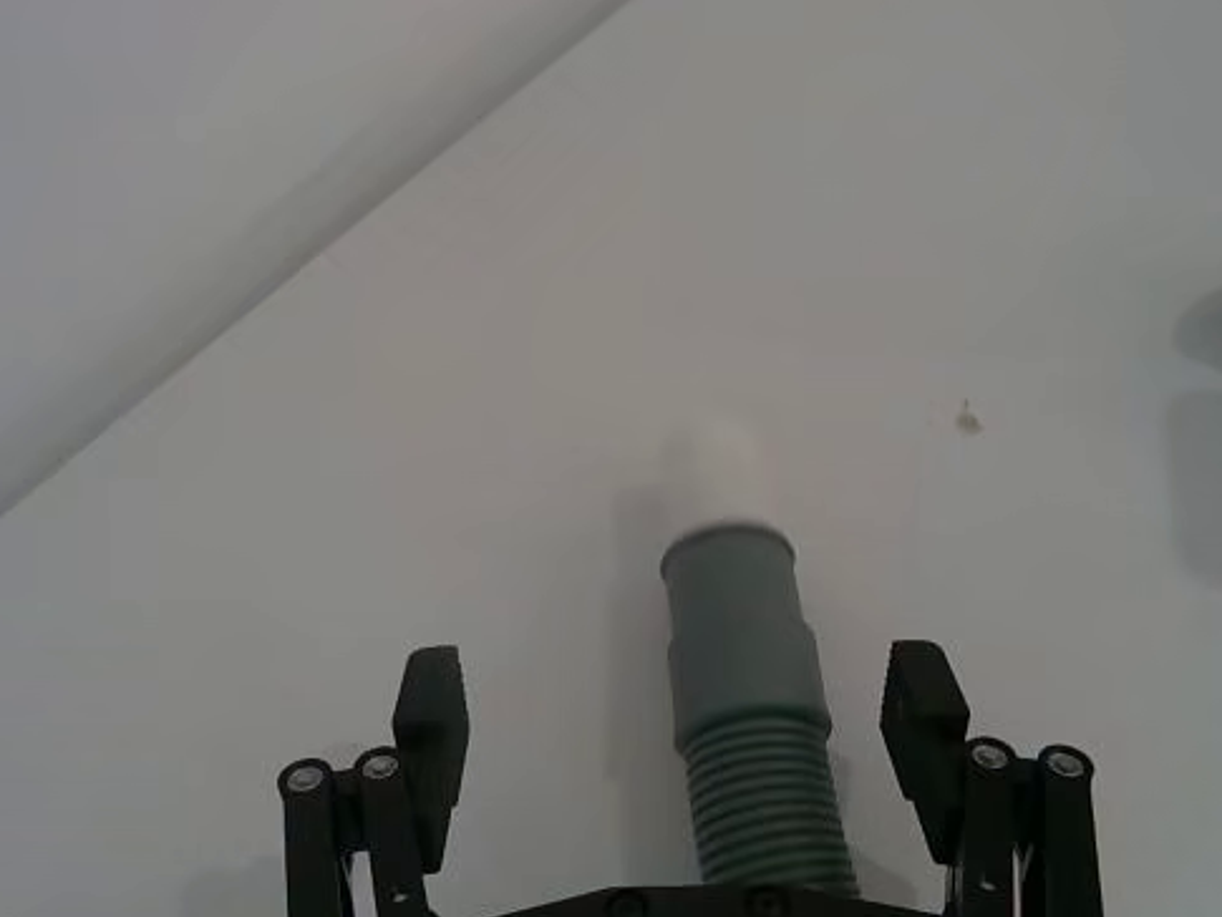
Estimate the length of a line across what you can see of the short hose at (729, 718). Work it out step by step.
Physical span ~ 2.3 cm
Edge pixels: (675, 728), (824, 703)
Span in pixels = sqrt((824 - 675)**2 + (728 - 703)**2) = 151 px
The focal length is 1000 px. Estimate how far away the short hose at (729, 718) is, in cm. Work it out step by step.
Distance from the camera = focal length * physical span / span in pixels = 1000 * 2.3 / 151 = 15.2 cm
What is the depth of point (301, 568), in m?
0.178
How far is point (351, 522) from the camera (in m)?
0.184
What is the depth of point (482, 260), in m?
0.226
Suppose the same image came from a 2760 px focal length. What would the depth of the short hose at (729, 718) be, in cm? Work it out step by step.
Distance from the camera = focal length * physical span / span in pixels = 2760 * 2.3 / 151 = 42.0 cm
